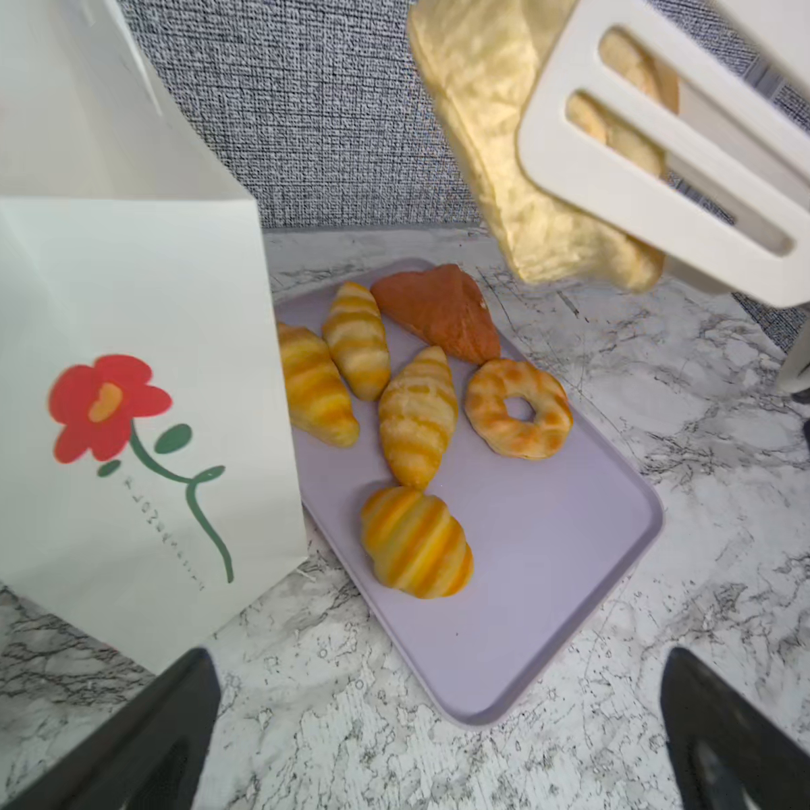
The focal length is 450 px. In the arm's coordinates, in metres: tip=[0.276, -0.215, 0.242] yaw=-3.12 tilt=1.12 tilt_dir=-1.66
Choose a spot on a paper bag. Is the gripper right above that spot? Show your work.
Paper bag: at (25, 356)
Going straight down, the gripper lands at: (343, 743)
Error right in the image ~ -0.106 m
Error up in the image ~ 0.066 m
Image right, in the arm's axes = (cos(yaw), sin(yaw)) = (cos(-3.12), sin(-3.12)) = (-1.000, -0.022)
Image up, in the arm's axes = (-sin(yaw), cos(yaw)) = (0.022, -1.000)
Move = error right * image right + error up * image up = -0.106 * (-1.000, -0.022) + 0.066 * (0.022, -1.000) = (0.107, -0.064) m
Goal = tip + move = (0.276, -0.215) + (0.107, -0.064) = (0.383, -0.279) m
Length of the move = sqrt(0.107**2 + (-0.064)**2) = 0.125 m
Lined up (within 0.02 m)? 0.125 >= 0.02, so no
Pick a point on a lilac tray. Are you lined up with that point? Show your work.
Lilac tray: at (561, 521)
Going straight down, the gripper lands at: (343, 743)
Error right in the image ~ 0.171 m
Error up in the image ~ 0.150 m
Image right, in the arm's axes = (cos(yaw), sin(yaw)) = (cos(-3.12), sin(-3.12)) = (-1.000, -0.022)
Image up, in the arm's axes = (-sin(yaw), cos(yaw)) = (0.022, -1.000)
Move = error right * image right + error up * image up = 0.171 * (-1.000, -0.022) + 0.150 * (0.022, -1.000) = (-0.168, -0.154) m
Goal = tip + move = (0.276, -0.215) + (-0.168, -0.154) = (0.108, -0.369) m
Length of the move = sqrt((-0.168)**2 + (-0.154)**2) = 0.228 m
Lined up (within 0.02 m)? 0.228 >= 0.02, so no
